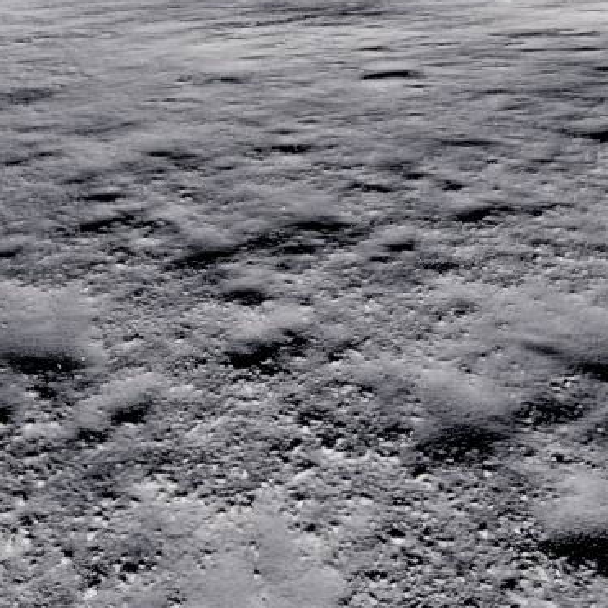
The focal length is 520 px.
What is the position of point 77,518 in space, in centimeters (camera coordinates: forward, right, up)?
(430, -183, -170)

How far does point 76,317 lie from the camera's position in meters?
6.30

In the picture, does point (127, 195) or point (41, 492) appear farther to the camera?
point (127, 195)

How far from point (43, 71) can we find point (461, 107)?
47.4 feet

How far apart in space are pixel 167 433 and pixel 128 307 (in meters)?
2.10

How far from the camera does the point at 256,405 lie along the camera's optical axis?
5152 mm

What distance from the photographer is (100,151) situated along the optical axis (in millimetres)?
10688

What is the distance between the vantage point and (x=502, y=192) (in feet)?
27.3

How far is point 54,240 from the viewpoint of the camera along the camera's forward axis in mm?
7796

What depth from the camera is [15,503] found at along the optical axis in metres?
4.40

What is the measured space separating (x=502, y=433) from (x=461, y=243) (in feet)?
10.2

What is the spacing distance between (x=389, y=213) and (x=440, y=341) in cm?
282

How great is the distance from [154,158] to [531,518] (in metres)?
8.85

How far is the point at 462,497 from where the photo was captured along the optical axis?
4.40 metres

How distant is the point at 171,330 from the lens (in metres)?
6.05

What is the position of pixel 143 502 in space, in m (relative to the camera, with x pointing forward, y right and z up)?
(4.40, -1.33, -1.59)

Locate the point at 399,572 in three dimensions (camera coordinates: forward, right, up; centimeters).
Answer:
(397, 64, -184)

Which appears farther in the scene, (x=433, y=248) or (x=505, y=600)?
(x=433, y=248)

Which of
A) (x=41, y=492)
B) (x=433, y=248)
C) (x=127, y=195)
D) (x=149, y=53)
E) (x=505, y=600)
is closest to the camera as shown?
(x=505, y=600)

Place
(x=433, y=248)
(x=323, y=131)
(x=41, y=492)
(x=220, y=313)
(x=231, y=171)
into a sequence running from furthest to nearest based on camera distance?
(x=323, y=131) → (x=231, y=171) → (x=433, y=248) → (x=220, y=313) → (x=41, y=492)

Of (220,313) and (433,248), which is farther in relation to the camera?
(433,248)

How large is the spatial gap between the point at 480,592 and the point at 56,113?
551 inches

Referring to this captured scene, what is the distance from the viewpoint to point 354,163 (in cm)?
951
